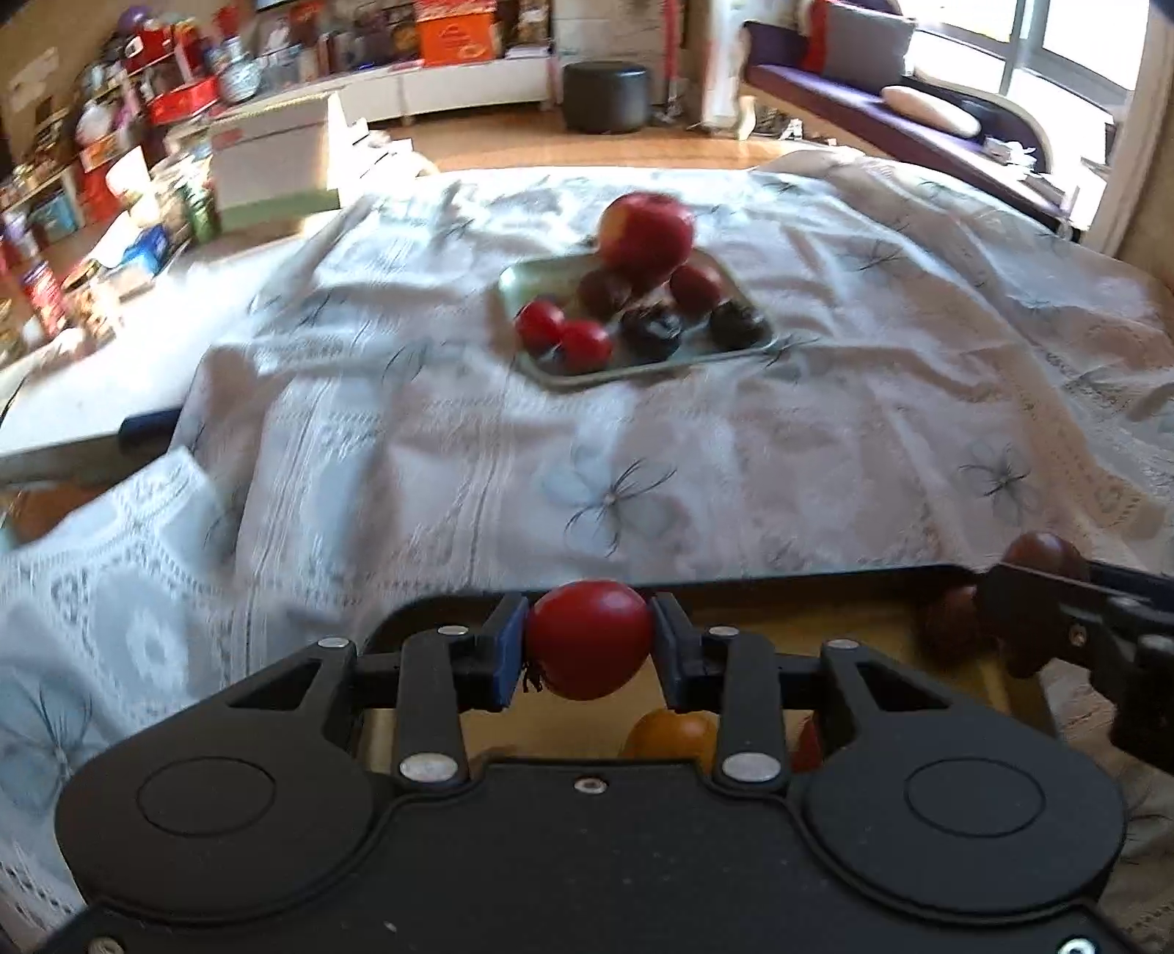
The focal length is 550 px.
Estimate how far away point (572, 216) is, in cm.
51.9
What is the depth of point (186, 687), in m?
0.212
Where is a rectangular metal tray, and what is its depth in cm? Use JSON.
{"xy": [540, 276], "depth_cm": 41.5}
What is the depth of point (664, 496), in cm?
28.9
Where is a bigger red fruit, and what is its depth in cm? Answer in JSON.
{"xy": [588, 634], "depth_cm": 13.0}
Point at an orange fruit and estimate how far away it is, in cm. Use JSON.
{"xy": [666, 733], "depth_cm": 18.0}
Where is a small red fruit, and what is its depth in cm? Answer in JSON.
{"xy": [585, 339], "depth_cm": 34.1}
